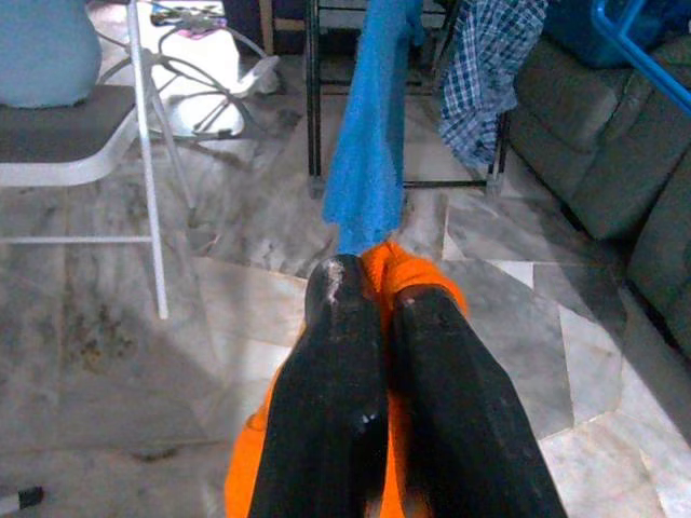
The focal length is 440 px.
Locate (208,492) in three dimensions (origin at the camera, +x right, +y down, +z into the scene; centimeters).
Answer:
(-24.2, 40.6, 75.0)

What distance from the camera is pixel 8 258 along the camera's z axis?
1.051m

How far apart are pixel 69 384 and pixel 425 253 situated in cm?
86.4

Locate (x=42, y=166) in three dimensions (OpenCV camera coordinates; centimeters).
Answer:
(-49.7, -15.0, 70.2)

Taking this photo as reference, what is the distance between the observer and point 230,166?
54.12 inches

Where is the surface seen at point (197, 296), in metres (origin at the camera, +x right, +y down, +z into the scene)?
(-0.357, 0.088, 1.023)

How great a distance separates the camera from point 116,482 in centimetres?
74.8

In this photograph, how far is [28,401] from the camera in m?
0.825

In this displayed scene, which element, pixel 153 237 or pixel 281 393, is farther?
pixel 153 237

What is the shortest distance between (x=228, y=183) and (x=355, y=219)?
0.667m

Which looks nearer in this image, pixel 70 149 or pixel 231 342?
pixel 70 149

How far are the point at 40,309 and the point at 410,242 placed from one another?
90.1cm

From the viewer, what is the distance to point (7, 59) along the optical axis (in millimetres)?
773

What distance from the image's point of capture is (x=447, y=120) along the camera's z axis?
0.697m

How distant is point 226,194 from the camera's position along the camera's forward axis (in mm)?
1281

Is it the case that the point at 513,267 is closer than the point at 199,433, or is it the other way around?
the point at 199,433

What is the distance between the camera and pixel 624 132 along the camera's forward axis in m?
1.086

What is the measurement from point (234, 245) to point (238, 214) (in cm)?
12.2

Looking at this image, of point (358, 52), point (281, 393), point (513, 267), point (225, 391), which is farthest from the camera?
point (513, 267)

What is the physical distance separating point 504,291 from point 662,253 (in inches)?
14.37

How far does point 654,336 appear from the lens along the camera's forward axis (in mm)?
1060

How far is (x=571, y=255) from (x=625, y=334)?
0.259 metres

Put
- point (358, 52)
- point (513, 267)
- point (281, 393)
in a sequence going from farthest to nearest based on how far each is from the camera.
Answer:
point (513, 267) > point (358, 52) > point (281, 393)
